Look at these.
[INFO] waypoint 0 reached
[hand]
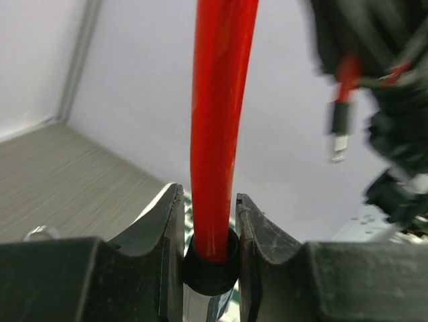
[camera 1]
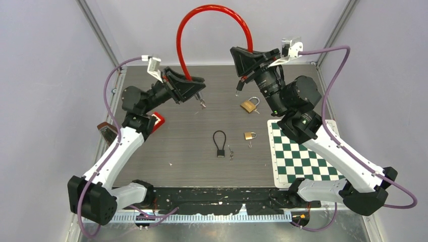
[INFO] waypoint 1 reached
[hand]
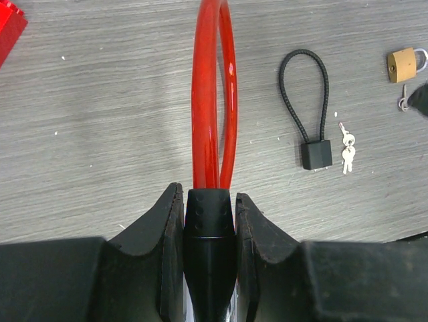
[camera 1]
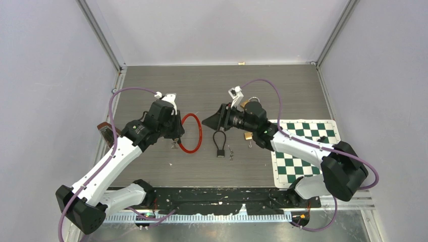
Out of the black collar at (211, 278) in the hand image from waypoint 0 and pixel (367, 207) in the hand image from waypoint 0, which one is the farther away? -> pixel (367, 207) in the hand image from waypoint 0
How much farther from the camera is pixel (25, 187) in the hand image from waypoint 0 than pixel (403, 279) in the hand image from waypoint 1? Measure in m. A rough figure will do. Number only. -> 0.60
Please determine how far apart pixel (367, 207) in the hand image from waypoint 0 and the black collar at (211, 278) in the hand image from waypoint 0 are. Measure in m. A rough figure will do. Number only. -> 0.53
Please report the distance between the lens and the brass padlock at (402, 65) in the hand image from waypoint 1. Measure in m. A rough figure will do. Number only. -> 0.35
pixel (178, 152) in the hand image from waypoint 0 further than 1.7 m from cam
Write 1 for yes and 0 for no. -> 0
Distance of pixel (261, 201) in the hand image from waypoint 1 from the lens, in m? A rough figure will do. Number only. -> 0.35
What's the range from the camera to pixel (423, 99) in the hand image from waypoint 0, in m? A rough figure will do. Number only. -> 0.24
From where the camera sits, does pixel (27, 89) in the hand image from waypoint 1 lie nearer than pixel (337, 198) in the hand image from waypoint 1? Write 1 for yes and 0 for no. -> 1
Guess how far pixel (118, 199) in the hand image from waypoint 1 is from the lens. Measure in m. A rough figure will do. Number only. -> 0.31
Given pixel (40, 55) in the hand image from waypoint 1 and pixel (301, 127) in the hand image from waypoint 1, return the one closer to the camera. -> pixel (40, 55) in the hand image from waypoint 1
